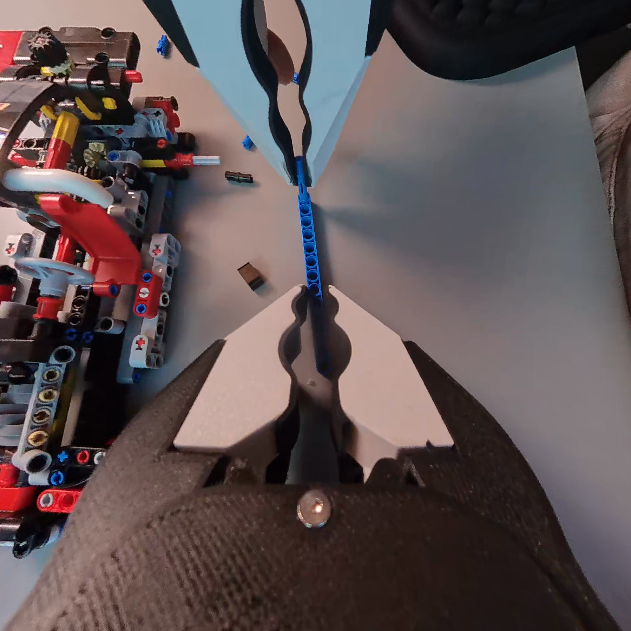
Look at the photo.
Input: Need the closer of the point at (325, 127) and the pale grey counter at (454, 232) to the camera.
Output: That would be the point at (325, 127).
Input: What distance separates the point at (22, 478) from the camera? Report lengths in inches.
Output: Estimated at 4.6 in.
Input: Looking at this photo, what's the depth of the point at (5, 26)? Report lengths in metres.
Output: It's 0.213 m away.
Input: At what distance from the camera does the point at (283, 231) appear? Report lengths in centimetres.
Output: Maybe 16.6 cm.
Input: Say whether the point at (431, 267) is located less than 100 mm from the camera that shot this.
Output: No.
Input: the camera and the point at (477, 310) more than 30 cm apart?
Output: No.
